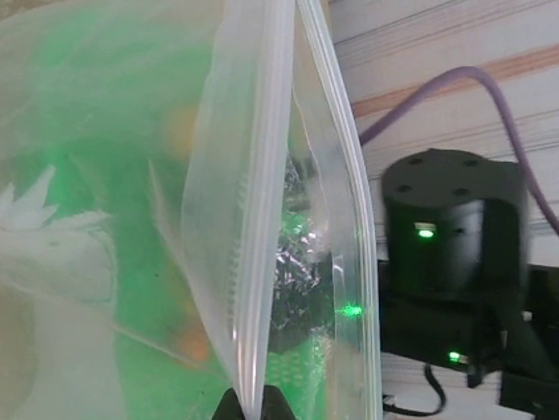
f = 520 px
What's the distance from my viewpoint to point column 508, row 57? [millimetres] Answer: 747
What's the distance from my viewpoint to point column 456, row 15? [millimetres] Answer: 784
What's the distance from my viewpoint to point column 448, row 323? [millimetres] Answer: 280
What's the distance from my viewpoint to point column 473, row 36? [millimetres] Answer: 772
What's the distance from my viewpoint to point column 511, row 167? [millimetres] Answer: 259
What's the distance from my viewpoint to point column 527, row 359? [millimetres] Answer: 256
